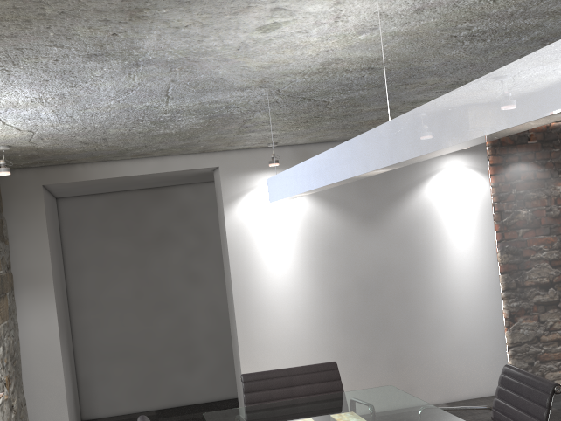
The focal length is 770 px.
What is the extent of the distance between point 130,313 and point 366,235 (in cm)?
235

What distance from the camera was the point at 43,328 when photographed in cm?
551

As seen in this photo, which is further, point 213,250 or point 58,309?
point 213,250

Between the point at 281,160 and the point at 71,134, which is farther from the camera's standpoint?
the point at 281,160

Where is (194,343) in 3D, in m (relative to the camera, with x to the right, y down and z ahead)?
(-0.80, 1.23, 7.09)

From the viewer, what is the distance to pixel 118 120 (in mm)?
3993

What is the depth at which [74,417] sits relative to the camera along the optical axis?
6106 millimetres

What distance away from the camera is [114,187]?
6.52 meters

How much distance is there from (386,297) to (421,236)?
0.56 metres

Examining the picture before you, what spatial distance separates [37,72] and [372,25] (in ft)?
3.92

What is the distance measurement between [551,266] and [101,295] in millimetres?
3826

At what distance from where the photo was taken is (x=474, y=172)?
6.28 meters

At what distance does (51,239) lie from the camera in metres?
5.80

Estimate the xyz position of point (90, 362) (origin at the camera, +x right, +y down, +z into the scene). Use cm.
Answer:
(-171, 136, 688)

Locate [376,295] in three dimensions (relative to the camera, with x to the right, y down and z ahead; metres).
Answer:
(0.75, 0.67, 6.05)

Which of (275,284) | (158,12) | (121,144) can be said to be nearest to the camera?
(158,12)

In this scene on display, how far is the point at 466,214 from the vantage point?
625cm

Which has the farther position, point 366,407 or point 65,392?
point 65,392

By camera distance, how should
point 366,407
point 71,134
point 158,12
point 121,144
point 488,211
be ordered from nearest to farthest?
point 158,12, point 366,407, point 71,134, point 121,144, point 488,211

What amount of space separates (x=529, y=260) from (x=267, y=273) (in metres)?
1.96

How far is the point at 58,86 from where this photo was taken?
307 centimetres

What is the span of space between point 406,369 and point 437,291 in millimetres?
669

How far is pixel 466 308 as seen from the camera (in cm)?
621
